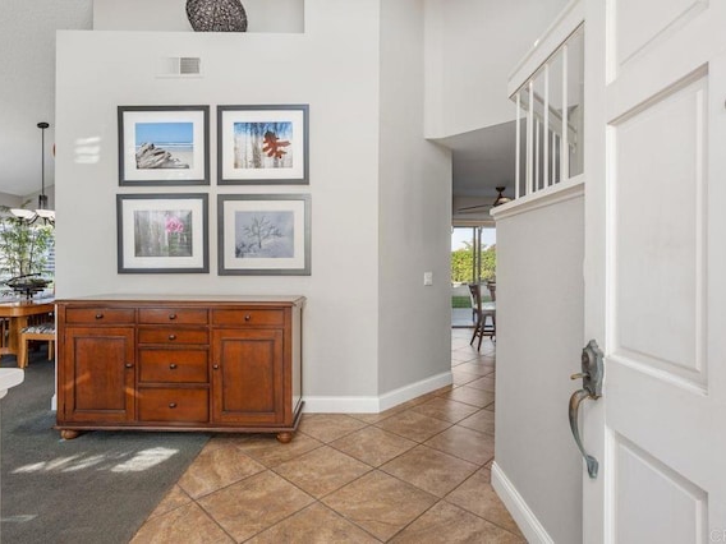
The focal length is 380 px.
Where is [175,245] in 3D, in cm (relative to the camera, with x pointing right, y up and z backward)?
(-155, 22, -316)

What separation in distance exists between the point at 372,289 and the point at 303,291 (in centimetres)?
57

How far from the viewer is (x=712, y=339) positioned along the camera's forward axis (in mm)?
618

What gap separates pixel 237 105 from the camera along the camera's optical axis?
3.14 meters

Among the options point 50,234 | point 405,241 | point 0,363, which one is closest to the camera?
point 405,241

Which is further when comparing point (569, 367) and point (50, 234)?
point (50, 234)

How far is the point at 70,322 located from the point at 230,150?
1.72 meters

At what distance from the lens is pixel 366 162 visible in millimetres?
3151

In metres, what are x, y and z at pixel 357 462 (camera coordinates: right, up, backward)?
(-0.03, -1.18, -2.36)

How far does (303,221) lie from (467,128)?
1698 mm

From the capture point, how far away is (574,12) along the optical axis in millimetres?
1267

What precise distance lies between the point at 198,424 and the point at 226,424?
19 cm

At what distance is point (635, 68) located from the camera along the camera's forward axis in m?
0.80

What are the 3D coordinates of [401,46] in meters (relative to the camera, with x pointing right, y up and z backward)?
(0.35, 1.99, -3.36)

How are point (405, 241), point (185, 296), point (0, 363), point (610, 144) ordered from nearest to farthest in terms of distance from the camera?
point (610, 144) → point (185, 296) → point (405, 241) → point (0, 363)

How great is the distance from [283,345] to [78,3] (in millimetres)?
3839

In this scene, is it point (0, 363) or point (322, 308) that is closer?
point (322, 308)

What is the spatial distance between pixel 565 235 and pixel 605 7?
75 centimetres

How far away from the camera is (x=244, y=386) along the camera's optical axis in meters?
2.58

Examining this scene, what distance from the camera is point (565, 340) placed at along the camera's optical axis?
145 centimetres

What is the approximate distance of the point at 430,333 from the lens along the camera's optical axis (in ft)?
12.1

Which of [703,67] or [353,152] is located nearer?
[703,67]

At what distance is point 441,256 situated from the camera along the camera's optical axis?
3.80 metres
